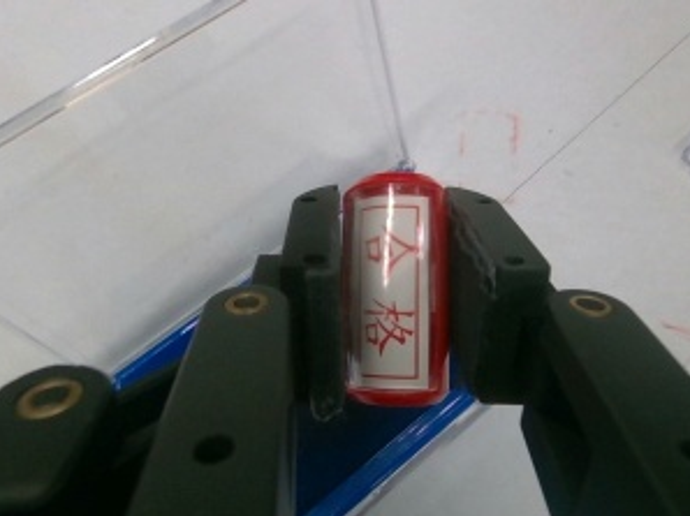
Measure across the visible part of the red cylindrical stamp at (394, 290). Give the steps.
Physical size ≈ 4.8 cm
Edges: (393, 172), (396, 403)
Size in pixels = √((396 - 393)² + (403 - 172)²) = 231 px
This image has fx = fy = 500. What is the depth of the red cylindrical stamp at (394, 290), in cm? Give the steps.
Distance from the camera = focal length · physical size / size in pixels = 500 · 4.8 / 231 = 10.4 cm
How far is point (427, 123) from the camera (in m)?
0.22
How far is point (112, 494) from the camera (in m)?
0.06
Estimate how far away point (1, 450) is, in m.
0.05
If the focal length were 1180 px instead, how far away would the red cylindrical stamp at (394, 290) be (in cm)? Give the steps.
Distance from the camera = focal length · physical size / size in pixels = 1180 · 4.8 / 231 = 24.5 cm
